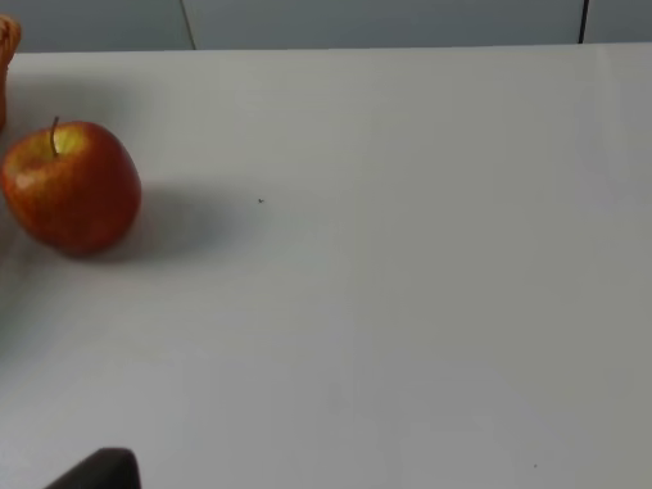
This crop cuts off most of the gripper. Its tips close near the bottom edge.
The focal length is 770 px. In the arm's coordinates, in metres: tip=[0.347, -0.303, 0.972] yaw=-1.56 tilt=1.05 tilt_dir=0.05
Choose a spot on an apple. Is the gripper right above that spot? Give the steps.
Apple: at (69, 179)
Going straight down, the gripper lands: below the picture
Error right in the picture ~ -0.219 m
Error up in the picture ~ 0.279 m
Picture right, in the arm's axes = (cos(yaw), sin(yaw)) = (cos(-1.56), sin(-1.56)) = (0.011, -1.000)
Picture up, in the arm's axes = (-sin(yaw), cos(yaw)) = (1.000, 0.011)
Move = error right * picture right + error up * picture up = -0.219 * (0.011, -1.000) + 0.279 * (1.000, 0.011) = (0.277, 0.222) m
New position = tip + move = (0.347, -0.303) + (0.277, 0.222) = (0.624, -0.081) m
Length of the move = sqrt(0.277**2 + 0.222**2) = 0.355 m
Lined up (within 0.02 m)? 0.355 >= 0.02, so no
